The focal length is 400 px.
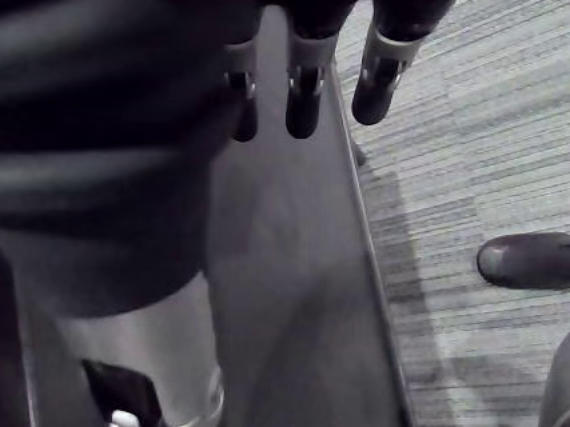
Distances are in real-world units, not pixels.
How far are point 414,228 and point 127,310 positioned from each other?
59.8cm

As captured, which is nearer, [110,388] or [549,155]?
[110,388]

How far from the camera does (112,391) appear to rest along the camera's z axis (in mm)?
64

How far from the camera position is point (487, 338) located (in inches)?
22.56

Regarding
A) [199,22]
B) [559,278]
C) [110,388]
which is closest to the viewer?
[199,22]

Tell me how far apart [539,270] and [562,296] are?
0.046 metres

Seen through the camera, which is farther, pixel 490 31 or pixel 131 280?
pixel 490 31

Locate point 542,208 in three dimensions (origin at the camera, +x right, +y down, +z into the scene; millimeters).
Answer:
(332, -5, 565)

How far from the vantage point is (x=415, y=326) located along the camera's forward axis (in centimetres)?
60.8

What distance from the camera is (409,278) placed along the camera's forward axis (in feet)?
2.021

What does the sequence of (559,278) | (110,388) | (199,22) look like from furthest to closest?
(559,278) > (110,388) > (199,22)

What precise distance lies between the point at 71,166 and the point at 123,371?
0.117ft

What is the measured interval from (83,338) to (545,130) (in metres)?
0.646

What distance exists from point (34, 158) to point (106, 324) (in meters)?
0.027

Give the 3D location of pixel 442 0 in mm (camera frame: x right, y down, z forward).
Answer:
(24, -33, 67)

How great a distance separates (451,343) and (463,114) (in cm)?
32.5

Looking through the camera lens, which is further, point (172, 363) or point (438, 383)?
point (438, 383)

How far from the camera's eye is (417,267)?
0.613m

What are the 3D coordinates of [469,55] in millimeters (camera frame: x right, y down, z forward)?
(259, -224, 618)

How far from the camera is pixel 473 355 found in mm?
576

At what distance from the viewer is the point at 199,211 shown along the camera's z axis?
0.194ft

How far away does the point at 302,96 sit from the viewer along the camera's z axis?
0.402 feet

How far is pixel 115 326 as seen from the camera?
0.191ft
